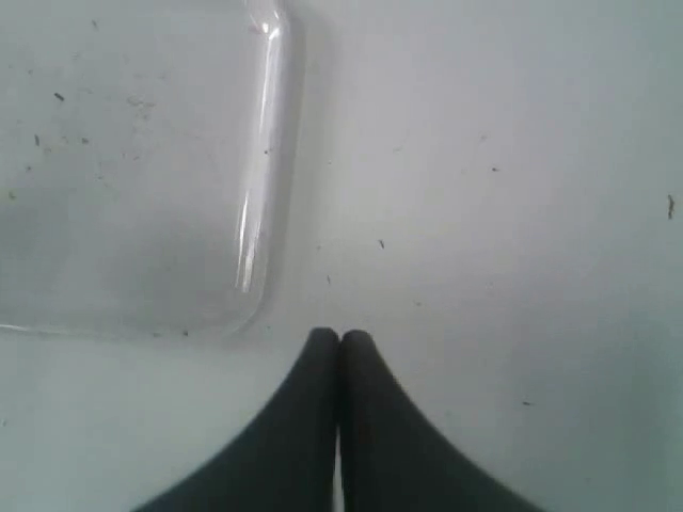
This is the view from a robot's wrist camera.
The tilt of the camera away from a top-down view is 8 degrees.
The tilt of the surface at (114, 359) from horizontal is 0 degrees.
